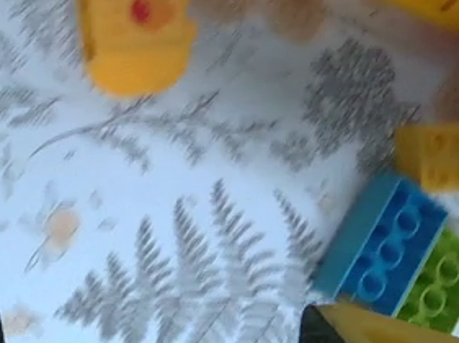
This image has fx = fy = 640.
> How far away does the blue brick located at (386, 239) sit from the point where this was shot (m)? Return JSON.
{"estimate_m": 0.282}
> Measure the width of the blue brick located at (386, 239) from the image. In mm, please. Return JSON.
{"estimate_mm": 38}
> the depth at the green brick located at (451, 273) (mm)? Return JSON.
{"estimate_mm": 294}
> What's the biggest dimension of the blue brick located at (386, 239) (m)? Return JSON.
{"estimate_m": 0.058}
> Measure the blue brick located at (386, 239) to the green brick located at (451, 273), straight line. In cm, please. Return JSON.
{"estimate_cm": 4.2}
